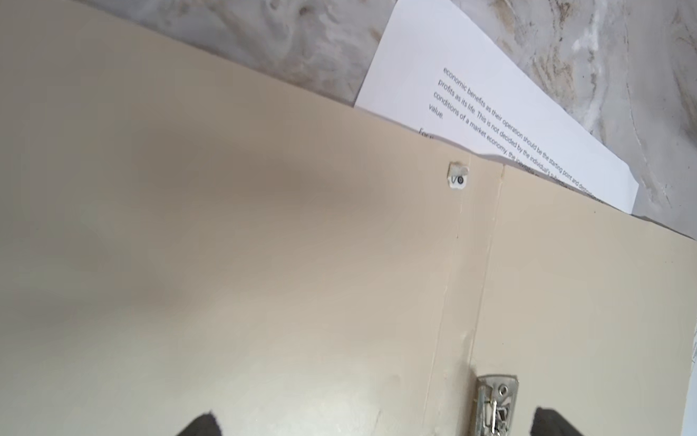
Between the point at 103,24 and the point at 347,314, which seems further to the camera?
the point at 347,314

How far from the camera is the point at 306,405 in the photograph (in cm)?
15.1

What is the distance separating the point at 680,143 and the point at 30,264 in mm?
387

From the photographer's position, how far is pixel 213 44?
0.450ft

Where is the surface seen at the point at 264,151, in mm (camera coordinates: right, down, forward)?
(-32, -24, 143)

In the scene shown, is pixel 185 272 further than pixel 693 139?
No

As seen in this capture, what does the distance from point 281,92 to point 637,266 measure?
26.1 cm

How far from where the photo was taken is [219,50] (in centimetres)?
13.8

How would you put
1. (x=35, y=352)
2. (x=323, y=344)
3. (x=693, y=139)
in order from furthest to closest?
(x=693, y=139), (x=323, y=344), (x=35, y=352)

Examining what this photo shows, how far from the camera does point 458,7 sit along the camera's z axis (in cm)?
17.7

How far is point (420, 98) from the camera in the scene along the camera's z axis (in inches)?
6.67

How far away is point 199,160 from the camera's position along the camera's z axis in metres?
0.136

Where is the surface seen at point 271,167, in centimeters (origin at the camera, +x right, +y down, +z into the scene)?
(-3.0, -1.8, 14.4)

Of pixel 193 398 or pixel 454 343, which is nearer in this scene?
pixel 193 398

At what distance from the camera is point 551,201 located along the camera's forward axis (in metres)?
0.195

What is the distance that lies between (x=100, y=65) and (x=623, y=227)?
0.958ft

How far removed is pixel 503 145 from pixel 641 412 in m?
0.224

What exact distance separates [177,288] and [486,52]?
0.582ft

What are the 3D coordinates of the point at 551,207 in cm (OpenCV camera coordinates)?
(11.7, -0.5, 19.5)

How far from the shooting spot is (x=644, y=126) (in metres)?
0.238

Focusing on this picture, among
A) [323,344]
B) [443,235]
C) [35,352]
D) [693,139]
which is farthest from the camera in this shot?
[693,139]

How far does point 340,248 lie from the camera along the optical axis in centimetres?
15.5

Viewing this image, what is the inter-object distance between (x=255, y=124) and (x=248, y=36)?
3.1 centimetres
